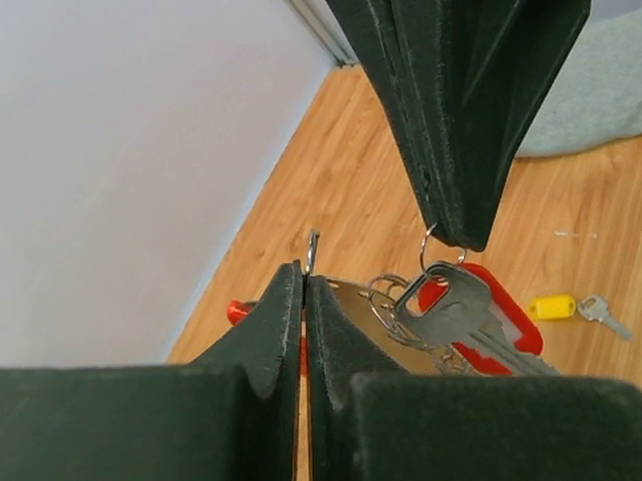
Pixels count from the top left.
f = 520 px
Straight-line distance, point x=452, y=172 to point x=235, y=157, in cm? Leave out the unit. 79.7
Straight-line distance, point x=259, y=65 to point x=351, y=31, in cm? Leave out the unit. 81.7
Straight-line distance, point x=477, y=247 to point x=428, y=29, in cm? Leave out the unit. 5.7
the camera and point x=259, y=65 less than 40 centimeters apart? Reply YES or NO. NO
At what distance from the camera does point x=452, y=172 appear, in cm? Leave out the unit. 12.8
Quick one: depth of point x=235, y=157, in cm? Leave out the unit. 89.3
